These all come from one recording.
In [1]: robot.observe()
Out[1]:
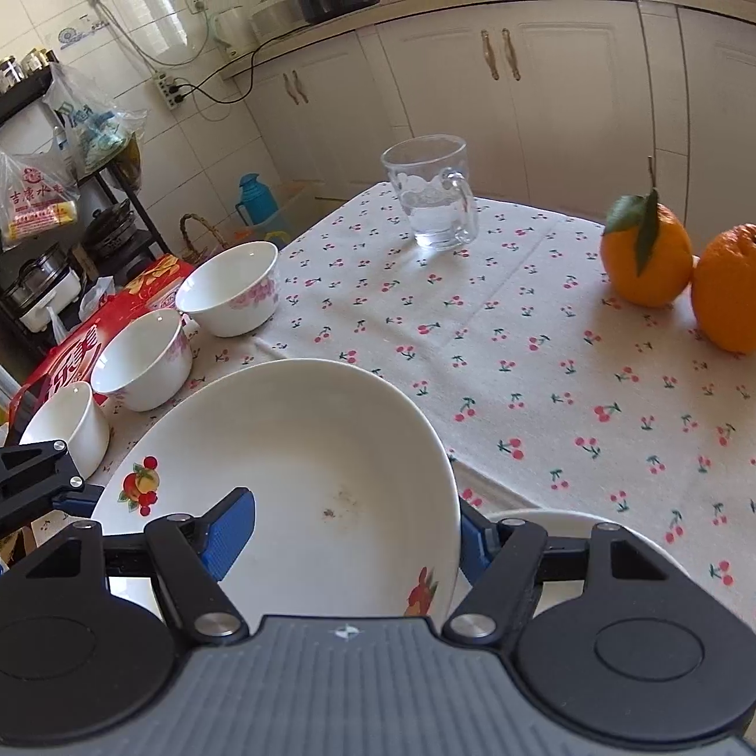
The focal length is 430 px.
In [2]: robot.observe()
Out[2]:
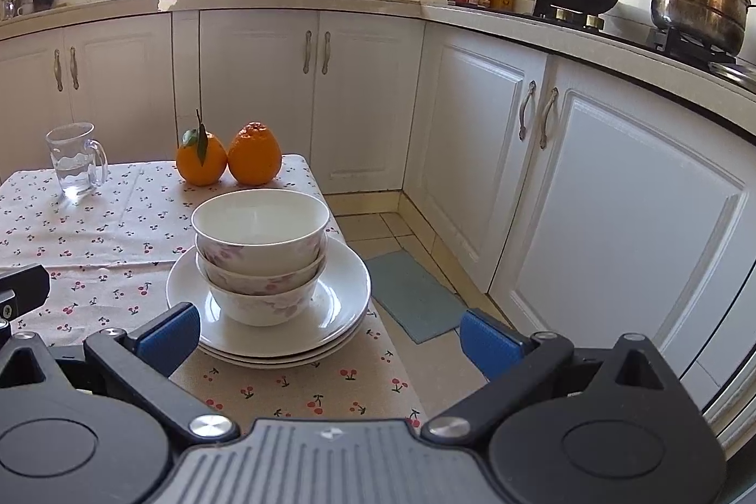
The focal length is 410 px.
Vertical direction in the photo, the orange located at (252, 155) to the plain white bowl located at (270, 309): down.
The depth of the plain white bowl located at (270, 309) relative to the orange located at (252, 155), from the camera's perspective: closer.
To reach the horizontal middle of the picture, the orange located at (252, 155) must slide right.
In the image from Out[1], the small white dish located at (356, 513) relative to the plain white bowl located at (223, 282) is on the right.
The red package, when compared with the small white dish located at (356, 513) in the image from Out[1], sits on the left.
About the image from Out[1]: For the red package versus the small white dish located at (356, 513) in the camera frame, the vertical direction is up.
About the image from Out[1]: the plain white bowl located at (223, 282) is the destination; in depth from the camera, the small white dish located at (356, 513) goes farther
